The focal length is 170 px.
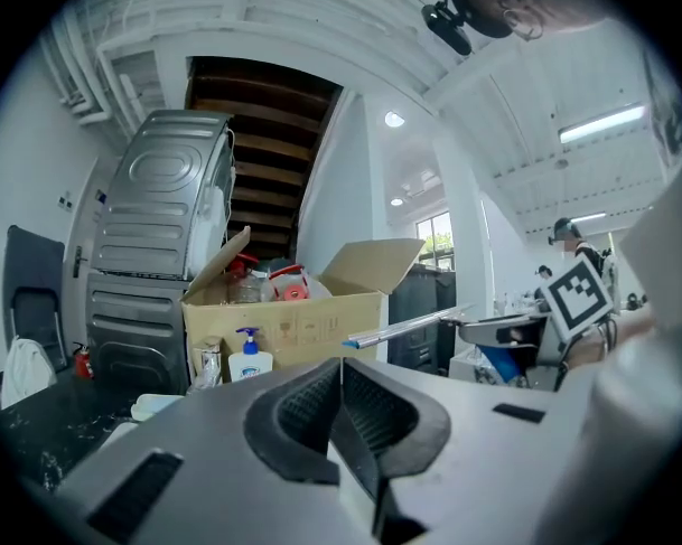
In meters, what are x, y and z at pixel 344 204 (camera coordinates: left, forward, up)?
(-0.024, 1.130, 0.478)

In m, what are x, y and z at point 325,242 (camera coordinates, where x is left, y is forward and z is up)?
(0.132, 1.403, 0.256)

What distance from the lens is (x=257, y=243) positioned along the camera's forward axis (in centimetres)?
218.1

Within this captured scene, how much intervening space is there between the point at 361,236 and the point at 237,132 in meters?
1.538

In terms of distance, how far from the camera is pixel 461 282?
1146 mm

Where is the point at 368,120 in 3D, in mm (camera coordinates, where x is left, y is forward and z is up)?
(-199, 929, 1058)

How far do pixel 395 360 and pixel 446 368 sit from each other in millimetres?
638

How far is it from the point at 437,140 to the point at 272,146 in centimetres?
159.3

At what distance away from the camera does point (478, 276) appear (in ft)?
3.376

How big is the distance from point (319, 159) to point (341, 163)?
70.7 centimetres

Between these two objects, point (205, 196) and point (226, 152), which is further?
point (226, 152)

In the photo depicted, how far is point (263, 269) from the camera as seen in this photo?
1.215 metres

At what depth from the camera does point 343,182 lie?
3.826 feet

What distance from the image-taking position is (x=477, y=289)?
103.0cm

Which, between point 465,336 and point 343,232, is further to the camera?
point 343,232

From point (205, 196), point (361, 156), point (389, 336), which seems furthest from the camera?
point (361, 156)

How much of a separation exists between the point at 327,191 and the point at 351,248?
0.835 metres

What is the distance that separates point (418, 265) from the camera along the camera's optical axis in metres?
1.048

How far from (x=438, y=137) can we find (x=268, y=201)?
1.911m

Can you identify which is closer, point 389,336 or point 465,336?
point 389,336

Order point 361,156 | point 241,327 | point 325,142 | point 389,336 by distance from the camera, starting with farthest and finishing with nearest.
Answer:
point 325,142 → point 361,156 → point 241,327 → point 389,336

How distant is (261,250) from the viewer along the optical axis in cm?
227.1

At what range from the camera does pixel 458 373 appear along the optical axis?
25.24 inches
